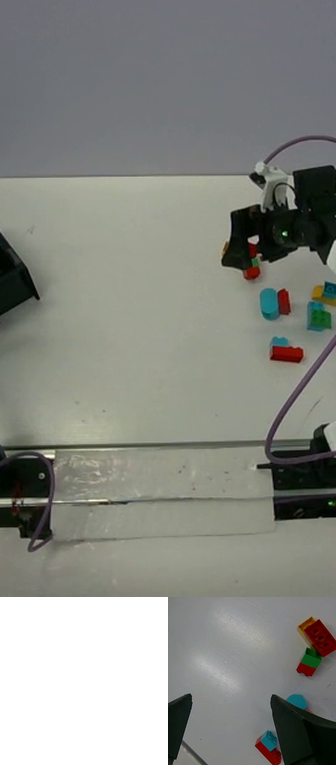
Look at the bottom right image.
> Find the left/right offset of the red-on-yellow lego seen at (320,637) relative to the tips of the gripper. Roughly is fine.
right 16 cm
> how far till the fingertips are even with the red-on-yellow lego seen at (320,637)
Roughly is fine.
roughly 14 cm
